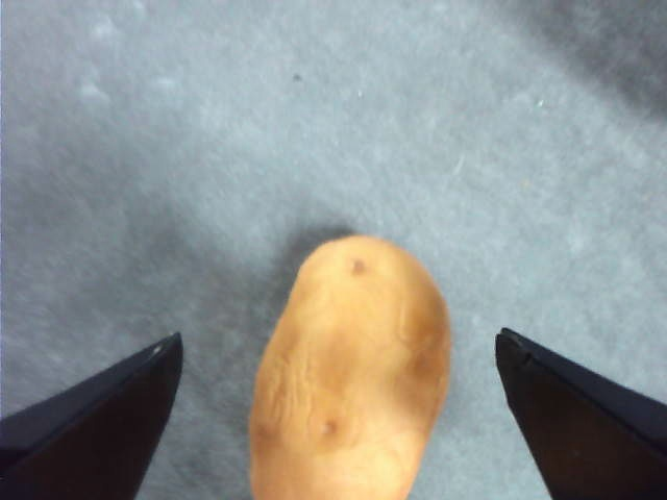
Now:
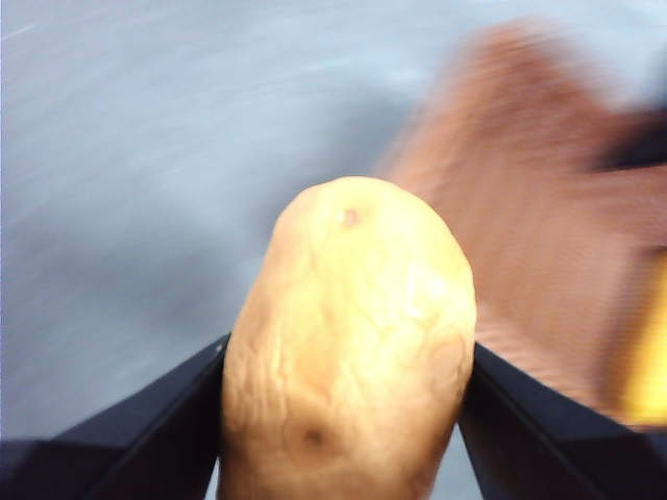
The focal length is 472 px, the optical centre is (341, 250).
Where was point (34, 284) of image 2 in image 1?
[146, 144]
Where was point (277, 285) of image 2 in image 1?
moved
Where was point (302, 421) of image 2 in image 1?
moved
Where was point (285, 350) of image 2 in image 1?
moved
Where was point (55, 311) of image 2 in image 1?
[184, 188]
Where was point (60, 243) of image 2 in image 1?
[179, 75]
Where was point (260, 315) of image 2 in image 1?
moved
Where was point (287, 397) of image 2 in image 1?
moved
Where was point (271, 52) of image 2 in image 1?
out of view
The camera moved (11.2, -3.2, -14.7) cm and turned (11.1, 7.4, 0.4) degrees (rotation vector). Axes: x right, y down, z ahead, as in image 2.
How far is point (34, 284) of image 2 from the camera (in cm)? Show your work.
Match in image 1: (146, 144)
Lens distortion: small
Corrected for the turn = (146, 144) rotated by (-11.1, -7.4, -0.4) degrees = (76, 235)
Parallax in y = 235 - 284 = -49 px
Pixels from centre = 235 - 250 = -15 px
Depth = (focal length * move down - pixels from centre * move ahead) / parallax = (472 * (-3.2) - (-15) * (-14.7)) / (-49) = (-1510.4 - 220.5) / (-49) = -1730.9 / (-49) = 35.3 cm
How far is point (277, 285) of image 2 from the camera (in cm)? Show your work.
Match in image 1: it moved, so can't triangulate
Depth by eye: about 9.2 cm
